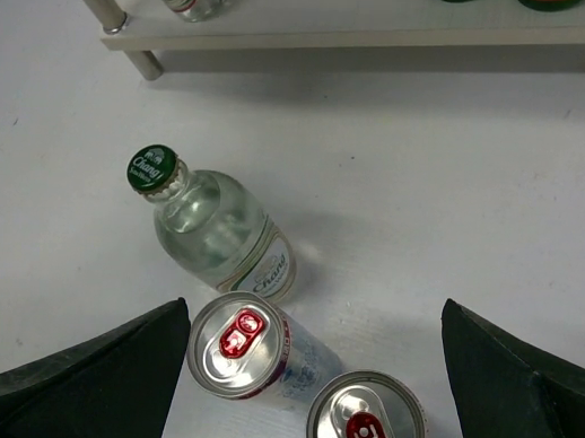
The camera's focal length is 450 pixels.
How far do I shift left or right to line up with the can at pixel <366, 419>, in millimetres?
right: 21
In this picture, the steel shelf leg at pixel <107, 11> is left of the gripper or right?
left
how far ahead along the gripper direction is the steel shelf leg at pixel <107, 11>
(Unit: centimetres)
36.7
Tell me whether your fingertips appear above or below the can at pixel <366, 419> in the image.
above
